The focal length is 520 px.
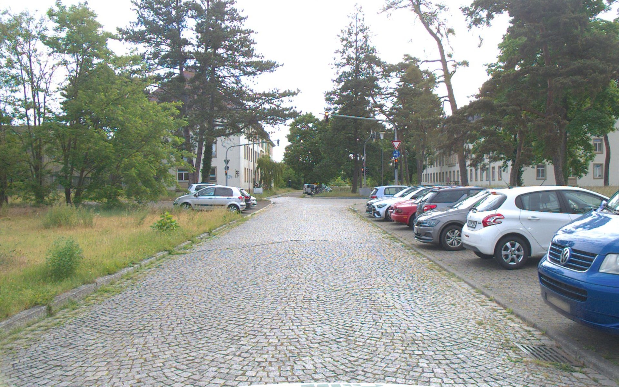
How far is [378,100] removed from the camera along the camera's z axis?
7336cm

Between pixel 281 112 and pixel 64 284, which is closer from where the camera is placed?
pixel 64 284

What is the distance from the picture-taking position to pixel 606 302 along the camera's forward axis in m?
4.66

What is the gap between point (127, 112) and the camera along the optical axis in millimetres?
25599

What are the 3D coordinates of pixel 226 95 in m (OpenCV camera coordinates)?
(-7.68, -7.88, 45.53)

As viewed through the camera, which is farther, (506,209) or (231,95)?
(231,95)

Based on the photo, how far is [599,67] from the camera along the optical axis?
2567 cm

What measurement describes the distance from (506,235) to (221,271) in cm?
534

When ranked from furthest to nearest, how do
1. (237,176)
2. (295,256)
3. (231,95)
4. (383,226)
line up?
(237,176) → (231,95) → (383,226) → (295,256)

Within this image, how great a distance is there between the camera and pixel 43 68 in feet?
81.8

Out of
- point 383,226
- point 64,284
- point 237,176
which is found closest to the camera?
point 64,284

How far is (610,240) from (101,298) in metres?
6.60

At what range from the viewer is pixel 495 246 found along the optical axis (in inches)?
387

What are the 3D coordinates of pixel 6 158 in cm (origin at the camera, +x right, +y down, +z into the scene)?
(-1455, -142, 2456)

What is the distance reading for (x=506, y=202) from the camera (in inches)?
394

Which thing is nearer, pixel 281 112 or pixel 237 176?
pixel 281 112

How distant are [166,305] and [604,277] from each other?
5056 millimetres

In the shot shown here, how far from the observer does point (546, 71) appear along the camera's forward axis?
26670 mm

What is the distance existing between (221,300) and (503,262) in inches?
220

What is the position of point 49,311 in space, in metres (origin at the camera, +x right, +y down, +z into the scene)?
(-3.41, 1.48, 6.69)

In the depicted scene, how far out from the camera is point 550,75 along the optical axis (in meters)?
27.2

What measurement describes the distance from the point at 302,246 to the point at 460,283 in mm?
5107

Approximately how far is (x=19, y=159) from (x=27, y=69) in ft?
14.3
